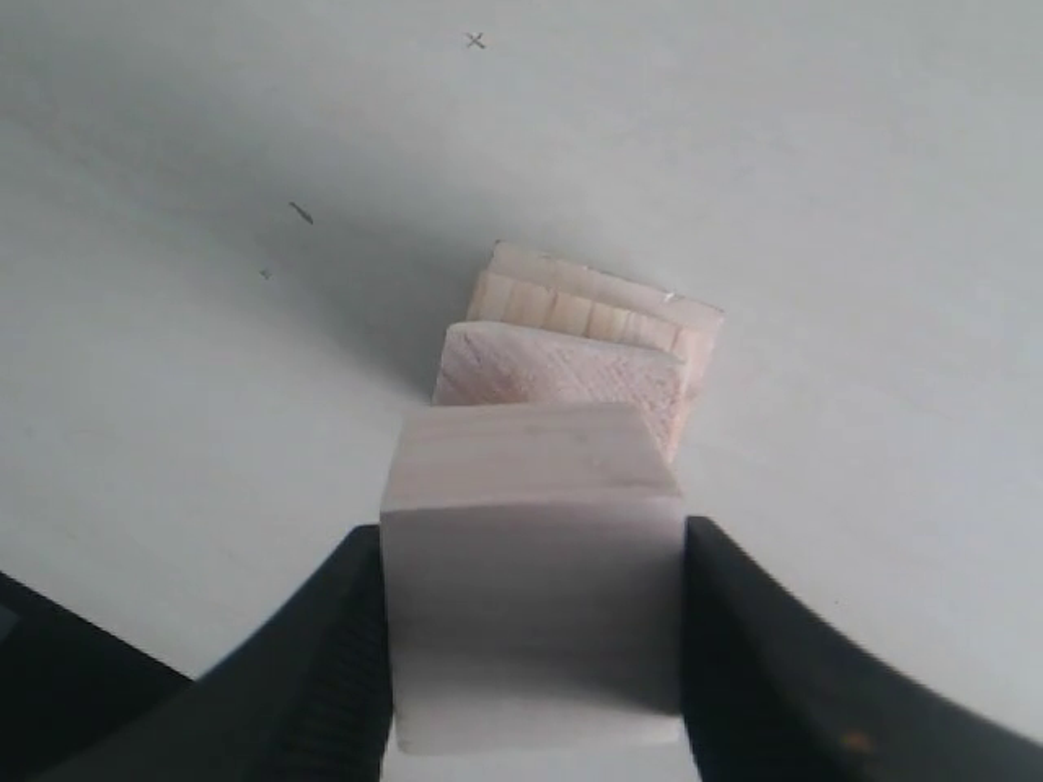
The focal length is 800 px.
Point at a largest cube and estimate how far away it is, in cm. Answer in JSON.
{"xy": [533, 517], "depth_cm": 10.9}
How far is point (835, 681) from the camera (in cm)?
7.5
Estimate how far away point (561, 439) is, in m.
0.13
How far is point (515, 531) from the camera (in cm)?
10.9
